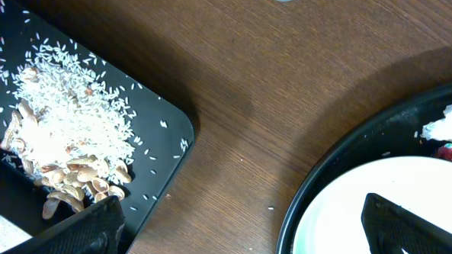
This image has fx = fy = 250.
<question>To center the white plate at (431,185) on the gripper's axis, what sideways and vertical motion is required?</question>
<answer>right: 16.5 centimeters / down: 7.4 centimeters</answer>
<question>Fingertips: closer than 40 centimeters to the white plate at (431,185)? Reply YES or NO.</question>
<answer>YES</answer>
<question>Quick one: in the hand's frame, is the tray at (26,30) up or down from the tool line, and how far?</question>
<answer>up: 4.5 centimeters</answer>
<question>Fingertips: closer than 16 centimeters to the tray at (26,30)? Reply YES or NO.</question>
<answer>NO</answer>
